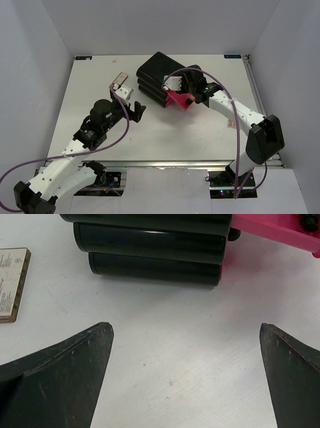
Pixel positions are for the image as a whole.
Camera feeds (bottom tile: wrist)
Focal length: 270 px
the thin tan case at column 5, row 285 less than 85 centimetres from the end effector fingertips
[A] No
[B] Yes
B
